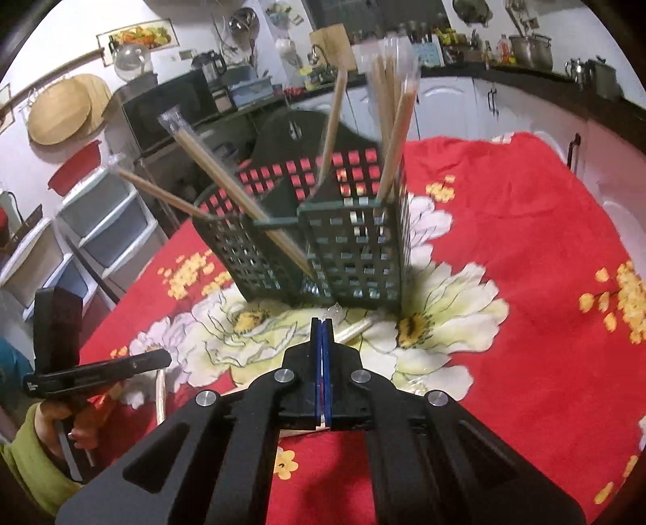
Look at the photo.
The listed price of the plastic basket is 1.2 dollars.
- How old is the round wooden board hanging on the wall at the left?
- The age of the wooden board cannot be determined from the photo.
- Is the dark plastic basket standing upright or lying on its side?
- The dark plastic basket is standing upright.
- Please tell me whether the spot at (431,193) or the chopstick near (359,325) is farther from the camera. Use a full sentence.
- Checking the spot at (431,193) against the chopstick near (359,325), the farther from the camera turns out to be the spot at (431,193).
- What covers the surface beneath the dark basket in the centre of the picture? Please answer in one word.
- Tablecloth
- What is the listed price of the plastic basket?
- The listed price of the plastic basket is 1.2 dollars.
